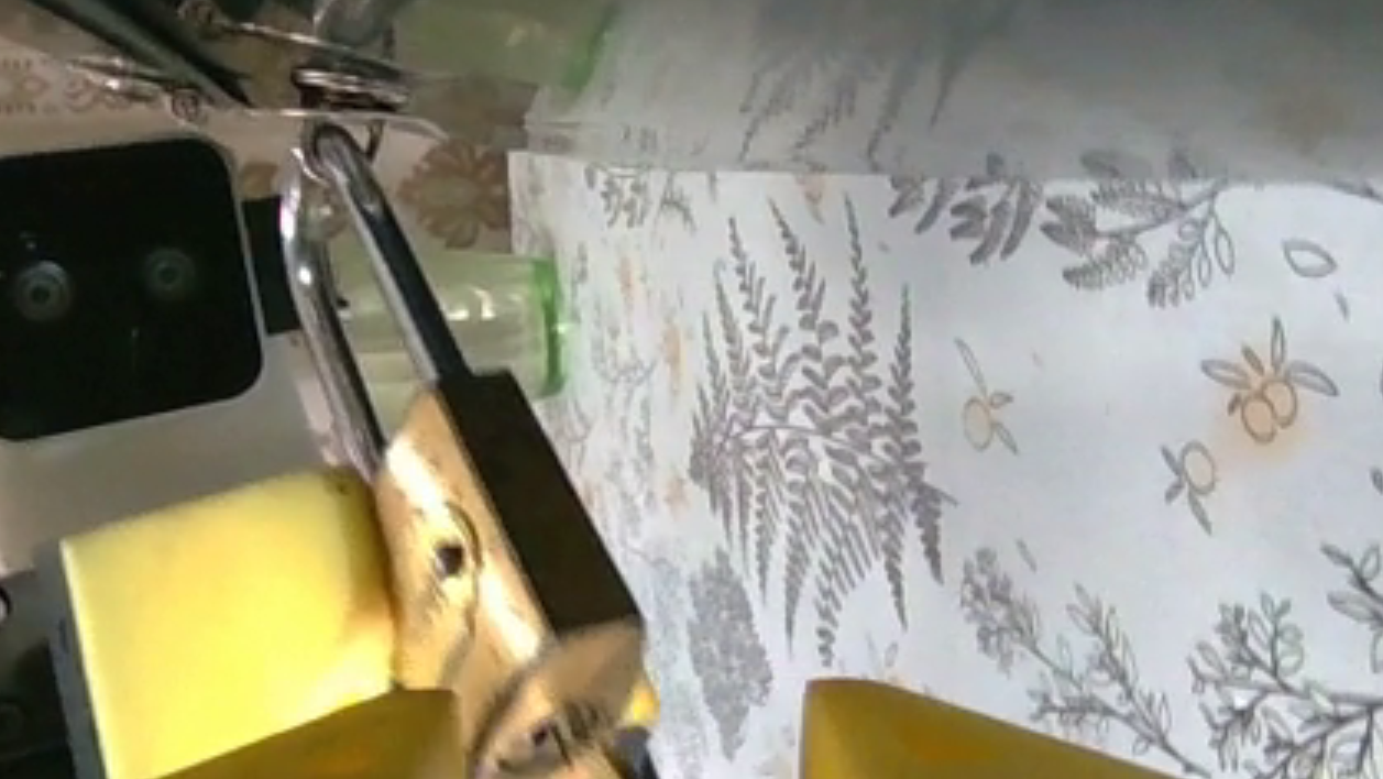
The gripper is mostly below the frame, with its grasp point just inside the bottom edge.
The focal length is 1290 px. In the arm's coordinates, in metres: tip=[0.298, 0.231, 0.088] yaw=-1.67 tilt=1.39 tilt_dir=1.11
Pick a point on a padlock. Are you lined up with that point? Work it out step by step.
Padlock: pixel (516, 612)
Going straight down, the gripper lands at: (633, 747)
Error right in the image ≈ 0.000 m
Error up in the image ≈ 0.011 m
Image right, in the arm's axes = (cos(yaw), sin(yaw)) = (cos(-1.67), sin(-1.67)) = (-0.099, -0.995)
Image up, in the arm's axes = (-sin(yaw), cos(yaw)) = (0.995, -0.099)
Move = error right × image right + error up × image up = 0.000 × (-0.099, -0.995) + 0.011 × (0.995, -0.099) = (0.011, -0.001) m
Goal = tip + move = (0.298, 0.231) + (0.011, -0.001) = (0.309, 0.230) m
Length of the move = √(0.011² + (-0.001)²) = 0.011 m
Lined up (within 0.02 m)? 0.011 < 0.02, so yes
